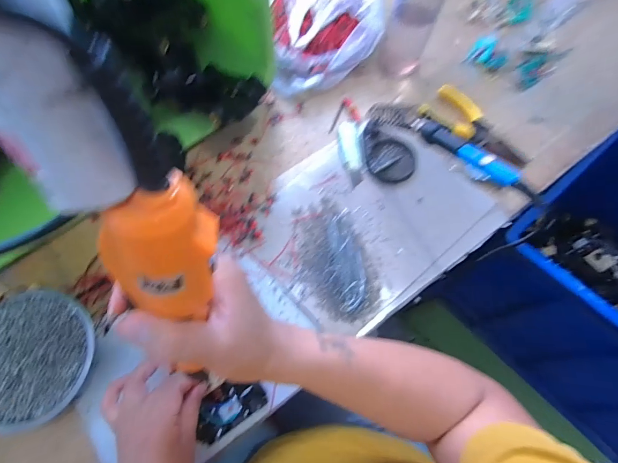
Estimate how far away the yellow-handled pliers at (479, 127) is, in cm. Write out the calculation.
Edges: (425, 104), (526, 166)
True span across the view ≈ 16.9 cm
Span in pixels = √((526 - 425)² + (166 - 104)²) = 119 px
Focal length ≈ 330 px
Depth = focal length × true span / span in pixels = 330 × 16.9 / 119 = 46.9 cm
